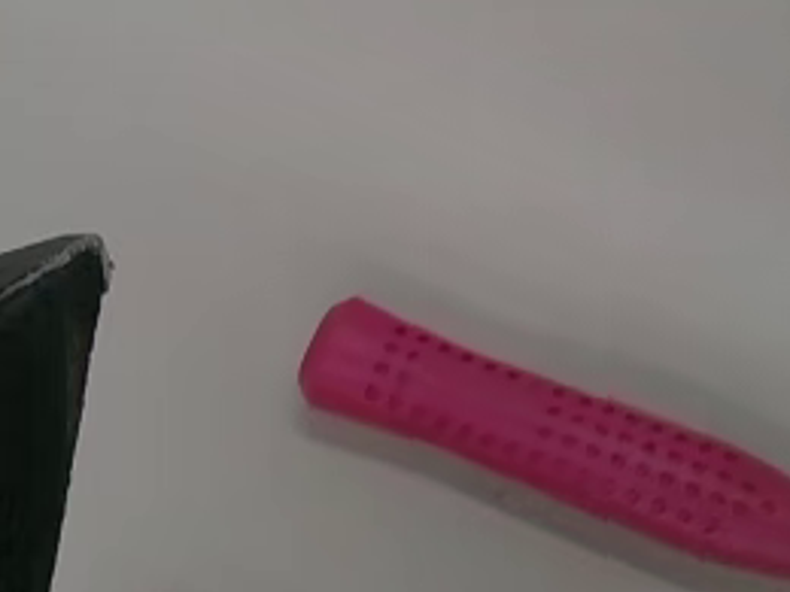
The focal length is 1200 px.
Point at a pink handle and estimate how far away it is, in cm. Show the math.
Location: (666, 481)
Endpoints: (554, 497), (593, 398)
Apparent size = sqrt((593 - 554)^2 + (497 - 398)^2) = 106 px
Actual size ≈ 1.9 cm
Depth = focal length * actual size / apparent size = 1200 * 1.9 / 106 = 21.5 cm
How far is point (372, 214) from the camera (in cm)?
24.7
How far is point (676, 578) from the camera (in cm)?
21.4
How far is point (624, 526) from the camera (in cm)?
21.8
